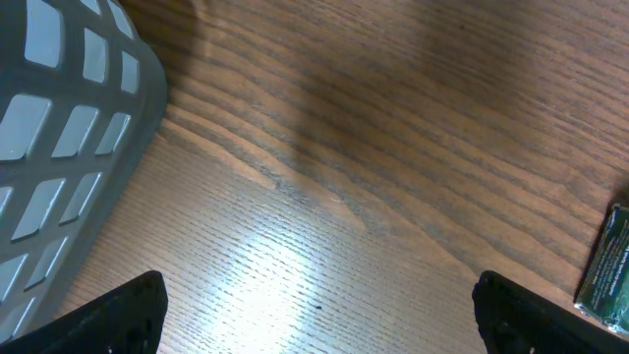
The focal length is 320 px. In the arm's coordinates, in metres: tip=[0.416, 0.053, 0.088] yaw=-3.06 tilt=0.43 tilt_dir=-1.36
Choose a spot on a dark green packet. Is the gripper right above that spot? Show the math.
Dark green packet: pixel (609, 270)
Spot straight below the gripper: (326, 228)
Gap right in the image ~ 0.155 m
Gap up in the image ~ -0.017 m
Image right, in the arm's axes = (cos(yaw), sin(yaw)) = (cos(-3.06), sin(-3.06)) = (-0.997, -0.082)
Image up, in the arm's axes = (-sin(yaw), cos(yaw)) = (0.082, -0.997)
Move = gap right * image right + gap up * image up = 0.155 * (-0.997, -0.082) + (-0.017) * (0.082, -0.997) = (-0.156, 0.004) m
Target = tip + move = (0.416, 0.053) + (-0.156, 0.004) = (0.260, 0.057) m
Distance to move = sqrt((-0.156)**2 + 0.004**2) = 0.156 m
Lined up (within 0.02 m)? 0.156 >= 0.02, so no
